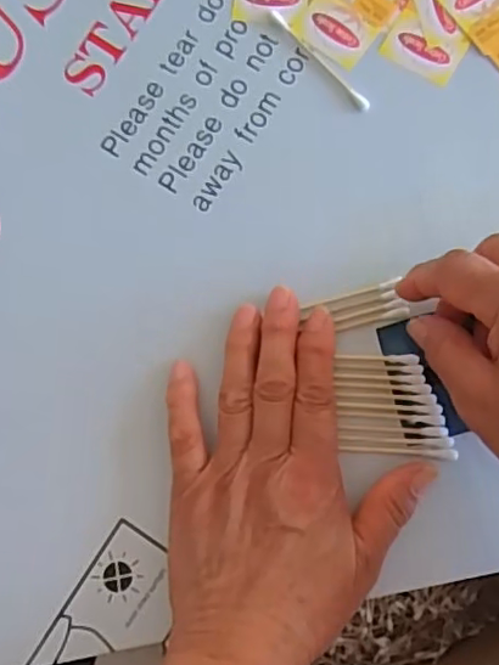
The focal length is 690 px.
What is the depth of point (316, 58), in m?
0.353
